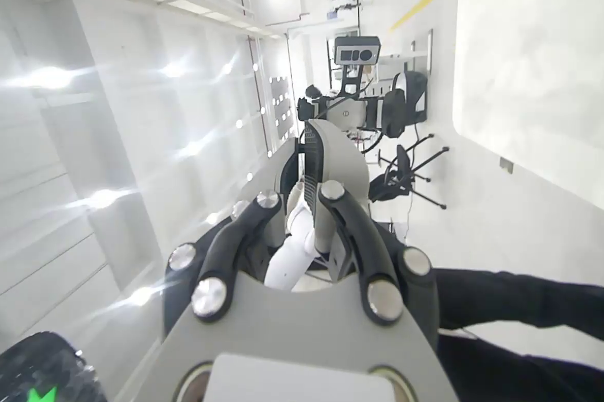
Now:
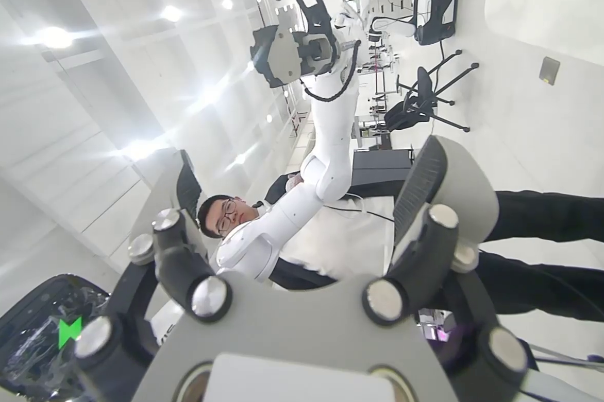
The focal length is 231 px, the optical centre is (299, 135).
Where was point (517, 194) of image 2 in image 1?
[496, 275]
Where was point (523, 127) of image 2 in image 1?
[492, 209]
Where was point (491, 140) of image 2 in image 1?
[465, 219]
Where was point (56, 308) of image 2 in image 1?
[30, 375]
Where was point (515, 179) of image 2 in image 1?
[492, 261]
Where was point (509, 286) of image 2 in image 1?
[501, 377]
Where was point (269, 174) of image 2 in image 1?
hidden
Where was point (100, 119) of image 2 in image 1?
[69, 161]
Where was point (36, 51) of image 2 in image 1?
[28, 87]
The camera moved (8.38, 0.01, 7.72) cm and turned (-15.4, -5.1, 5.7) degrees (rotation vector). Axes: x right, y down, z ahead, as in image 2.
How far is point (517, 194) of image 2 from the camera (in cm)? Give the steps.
Same point in image 1: (496, 275)
Lens distortion: small
With the camera's turn undone = (496, 275) rotated by (15.4, 5.1, -5.7) degrees = (520, 188)
Parallax in y = 188 − 194 = -6 px, too small to triangulate
Depth by eye ≈ 72.2 cm
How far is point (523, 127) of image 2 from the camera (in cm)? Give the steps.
Same point in image 1: (492, 209)
Lens distortion: small
With the camera's turn undone = (492, 209) rotated by (15.4, 5.1, -5.7) degrees = (525, 127)
Parallax in x = 525 − 523 = 2 px, too small to triangulate
Depth by eye ≈ 144.3 cm
